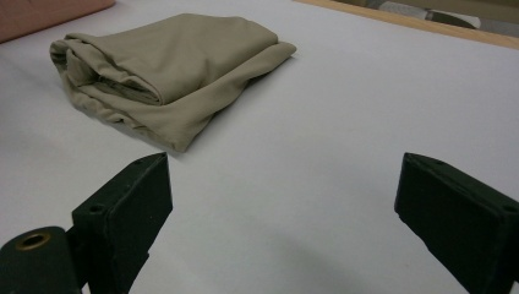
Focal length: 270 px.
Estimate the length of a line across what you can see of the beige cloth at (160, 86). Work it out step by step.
True span ≈ 18.6 cm
Edges: (72, 102), (276, 66)
Span in the image = sqrt((276 - 72)^2 + (102 - 66)^2) = 207 px
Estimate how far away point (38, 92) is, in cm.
25.2
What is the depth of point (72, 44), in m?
0.221
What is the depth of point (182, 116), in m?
0.191
